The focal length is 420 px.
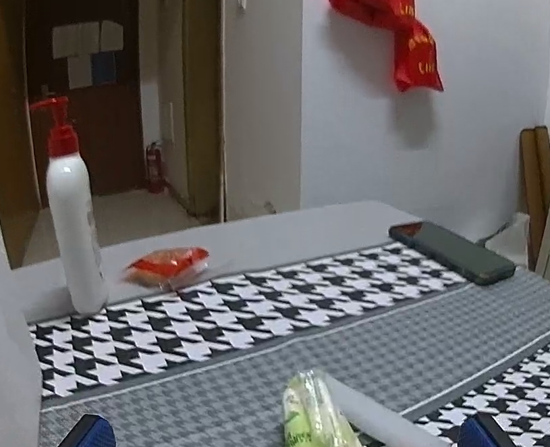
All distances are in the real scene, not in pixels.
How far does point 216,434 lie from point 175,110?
3.09 m

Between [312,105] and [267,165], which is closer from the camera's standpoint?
[312,105]

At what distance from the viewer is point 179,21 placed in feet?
8.75

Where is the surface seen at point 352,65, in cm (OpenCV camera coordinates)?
(27.4, -58.5, 142.4)

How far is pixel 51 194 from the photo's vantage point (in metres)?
0.32

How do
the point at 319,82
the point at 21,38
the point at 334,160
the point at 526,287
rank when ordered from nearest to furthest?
the point at 526,287, the point at 319,82, the point at 334,160, the point at 21,38

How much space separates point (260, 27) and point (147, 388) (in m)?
1.62

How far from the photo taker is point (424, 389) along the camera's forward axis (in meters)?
0.26

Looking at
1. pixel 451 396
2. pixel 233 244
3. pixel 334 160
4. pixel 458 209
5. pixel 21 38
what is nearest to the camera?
pixel 451 396

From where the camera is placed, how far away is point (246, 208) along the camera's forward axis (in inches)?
79.56

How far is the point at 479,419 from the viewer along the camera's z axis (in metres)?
0.09

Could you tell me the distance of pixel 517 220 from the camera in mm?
1963

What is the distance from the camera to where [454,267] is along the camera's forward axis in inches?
17.19

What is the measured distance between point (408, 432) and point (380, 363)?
0.08 m

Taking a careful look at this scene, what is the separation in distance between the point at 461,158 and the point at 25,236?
2.76 meters

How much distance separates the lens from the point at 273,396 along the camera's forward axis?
0.26m

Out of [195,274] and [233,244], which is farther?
[233,244]

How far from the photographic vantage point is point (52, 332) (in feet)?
1.09

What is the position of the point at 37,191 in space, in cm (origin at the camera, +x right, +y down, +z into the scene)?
(-217.7, -37.6, 339.0)

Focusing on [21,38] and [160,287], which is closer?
[160,287]

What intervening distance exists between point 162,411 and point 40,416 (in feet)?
0.30

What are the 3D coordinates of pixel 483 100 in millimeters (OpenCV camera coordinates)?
(980, -628, 1761)

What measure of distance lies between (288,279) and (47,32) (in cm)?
376.6
